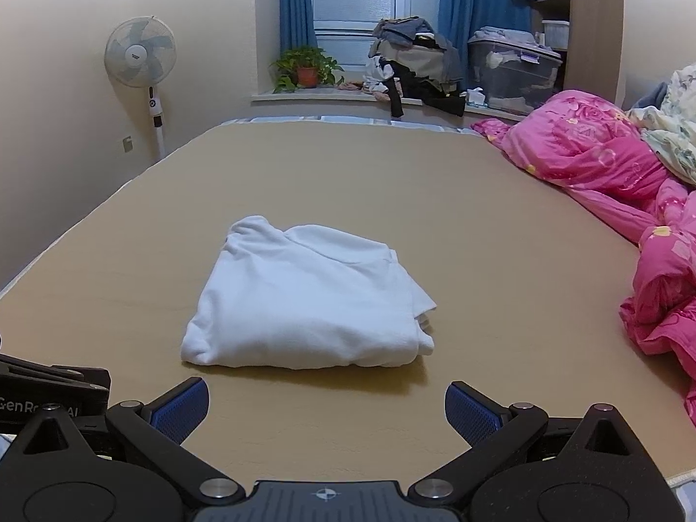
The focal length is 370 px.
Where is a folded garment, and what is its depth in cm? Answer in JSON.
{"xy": [311, 306], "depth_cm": 38.8}
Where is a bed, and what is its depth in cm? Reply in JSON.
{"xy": [502, 242], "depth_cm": 66.6}
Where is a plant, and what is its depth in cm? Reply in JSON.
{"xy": [307, 61], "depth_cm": 216.0}
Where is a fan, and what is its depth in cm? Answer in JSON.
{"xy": [141, 57], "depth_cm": 152.0}
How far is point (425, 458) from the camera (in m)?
0.307
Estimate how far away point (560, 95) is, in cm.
115.0
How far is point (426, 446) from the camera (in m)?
0.317
